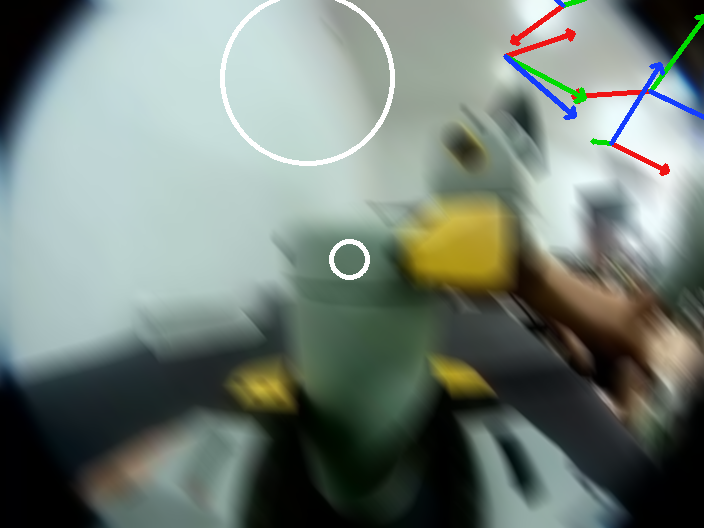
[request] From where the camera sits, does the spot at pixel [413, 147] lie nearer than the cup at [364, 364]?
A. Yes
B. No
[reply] B. No
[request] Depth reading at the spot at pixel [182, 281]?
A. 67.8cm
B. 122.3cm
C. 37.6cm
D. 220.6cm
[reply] C. 37.6cm
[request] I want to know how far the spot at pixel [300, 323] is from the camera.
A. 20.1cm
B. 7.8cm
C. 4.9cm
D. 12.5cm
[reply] B. 7.8cm
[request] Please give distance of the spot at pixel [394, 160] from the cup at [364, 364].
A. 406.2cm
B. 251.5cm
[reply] B. 251.5cm
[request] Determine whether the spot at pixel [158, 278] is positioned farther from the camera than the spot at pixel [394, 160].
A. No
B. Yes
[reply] A. No
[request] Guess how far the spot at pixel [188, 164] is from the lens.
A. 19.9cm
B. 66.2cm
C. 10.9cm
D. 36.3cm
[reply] D. 36.3cm
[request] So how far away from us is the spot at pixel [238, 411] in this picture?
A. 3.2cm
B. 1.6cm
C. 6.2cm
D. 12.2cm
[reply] C. 6.2cm
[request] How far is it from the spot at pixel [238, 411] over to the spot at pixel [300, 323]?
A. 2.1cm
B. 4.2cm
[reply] B. 4.2cm
